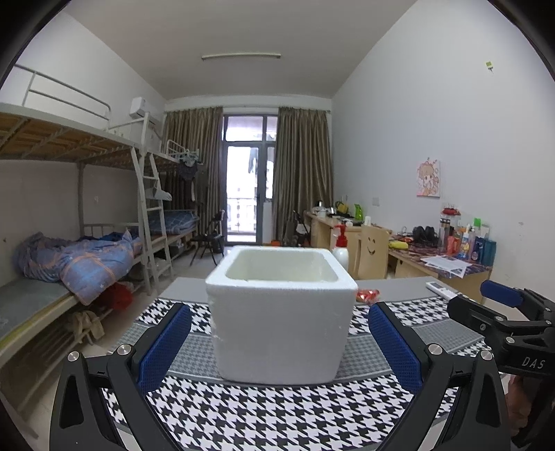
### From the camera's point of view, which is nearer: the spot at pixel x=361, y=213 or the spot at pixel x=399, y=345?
The spot at pixel x=399, y=345

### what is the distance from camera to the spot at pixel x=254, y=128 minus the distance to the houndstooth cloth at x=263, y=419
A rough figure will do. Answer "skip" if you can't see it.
Roughly 3.6 m

